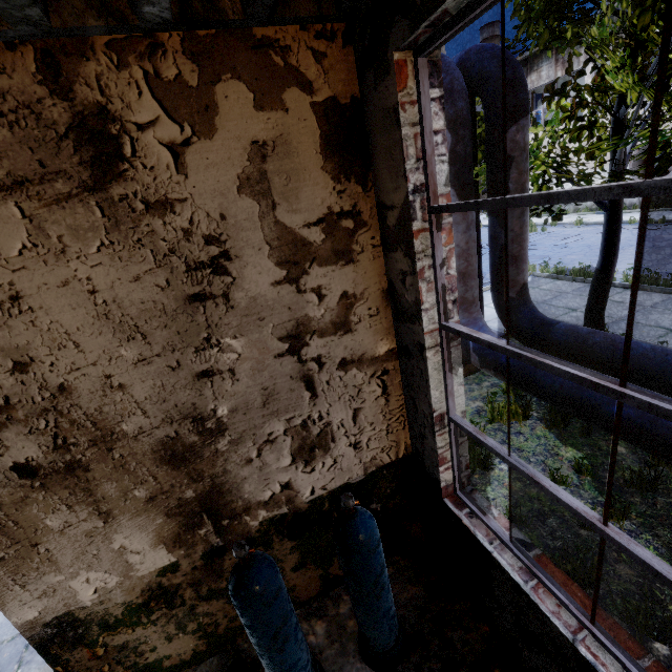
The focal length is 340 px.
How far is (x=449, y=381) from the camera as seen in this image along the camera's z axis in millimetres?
2494

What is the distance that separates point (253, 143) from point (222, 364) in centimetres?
143

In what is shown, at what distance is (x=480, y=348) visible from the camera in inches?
200

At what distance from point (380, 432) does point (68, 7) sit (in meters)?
3.21

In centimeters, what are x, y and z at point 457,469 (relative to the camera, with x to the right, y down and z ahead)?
(101, 111, 280)

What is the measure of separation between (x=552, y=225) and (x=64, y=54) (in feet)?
75.6

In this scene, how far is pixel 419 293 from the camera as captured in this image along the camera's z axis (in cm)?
224

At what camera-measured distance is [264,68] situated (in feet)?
6.39

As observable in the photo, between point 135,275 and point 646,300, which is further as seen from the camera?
point 646,300

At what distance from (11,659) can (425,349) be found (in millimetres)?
5225

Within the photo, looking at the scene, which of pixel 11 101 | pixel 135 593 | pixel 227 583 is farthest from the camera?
pixel 227 583

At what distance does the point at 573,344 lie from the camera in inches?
187

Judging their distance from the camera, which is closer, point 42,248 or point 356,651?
point 42,248

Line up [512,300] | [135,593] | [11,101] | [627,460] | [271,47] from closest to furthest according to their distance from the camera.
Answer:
[11,101]
[271,47]
[135,593]
[627,460]
[512,300]

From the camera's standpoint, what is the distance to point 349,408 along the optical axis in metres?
2.82

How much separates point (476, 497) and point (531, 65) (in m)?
29.0

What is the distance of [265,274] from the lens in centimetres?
227

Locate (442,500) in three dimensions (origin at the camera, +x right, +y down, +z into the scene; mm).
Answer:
(921, 1419, 2902)

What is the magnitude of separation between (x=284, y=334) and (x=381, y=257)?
3.06 feet

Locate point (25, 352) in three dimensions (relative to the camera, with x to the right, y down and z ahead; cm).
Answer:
(-177, 9, 191)

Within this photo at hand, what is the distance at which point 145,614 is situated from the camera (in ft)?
8.73

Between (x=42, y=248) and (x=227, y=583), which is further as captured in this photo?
(x=227, y=583)

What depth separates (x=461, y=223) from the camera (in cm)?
482
